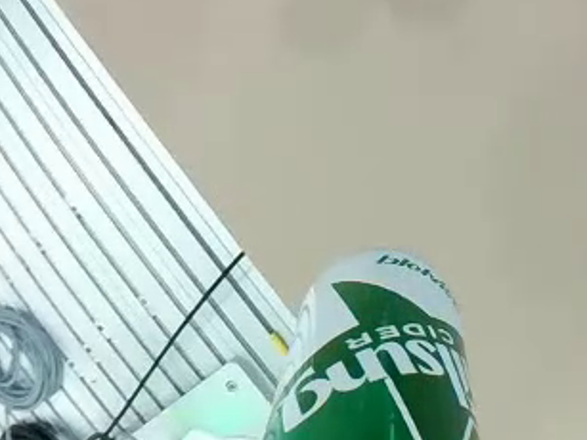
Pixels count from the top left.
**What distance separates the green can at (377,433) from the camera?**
approx. 112 millimeters

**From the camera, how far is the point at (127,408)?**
approx. 668 millimeters

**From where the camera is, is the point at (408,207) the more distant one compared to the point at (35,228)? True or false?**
false

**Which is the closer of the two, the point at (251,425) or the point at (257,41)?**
the point at (257,41)

